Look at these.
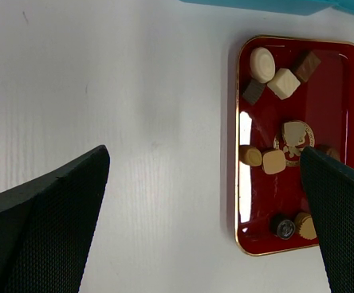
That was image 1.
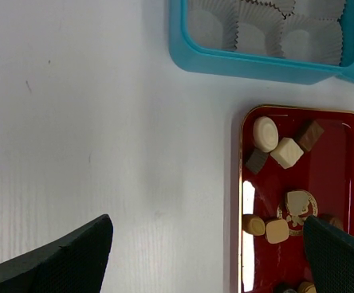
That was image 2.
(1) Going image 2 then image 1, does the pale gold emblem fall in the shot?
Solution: No.
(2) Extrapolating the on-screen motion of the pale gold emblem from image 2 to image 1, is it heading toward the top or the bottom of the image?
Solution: The top.
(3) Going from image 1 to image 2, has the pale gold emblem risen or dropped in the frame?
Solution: Dropped.
